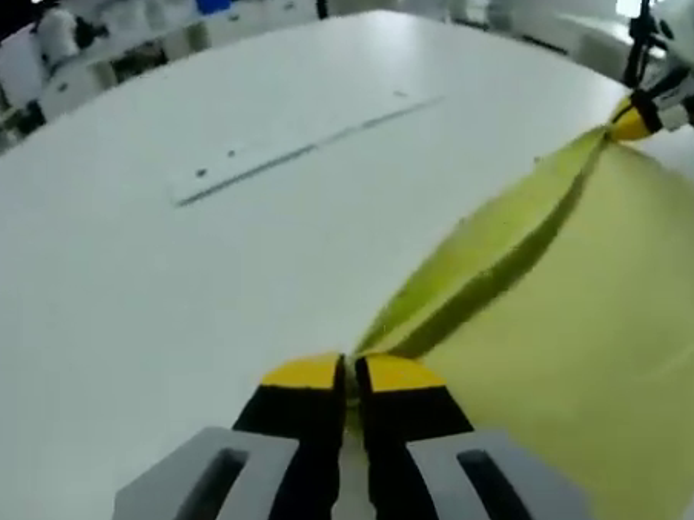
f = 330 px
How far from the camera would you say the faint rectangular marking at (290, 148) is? About 268 mm from the camera.
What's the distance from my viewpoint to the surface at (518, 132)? Depth: 271 mm.
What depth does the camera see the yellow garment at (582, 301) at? Its depth is about 140 mm.
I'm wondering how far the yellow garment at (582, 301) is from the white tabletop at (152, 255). Approximately 265 mm.
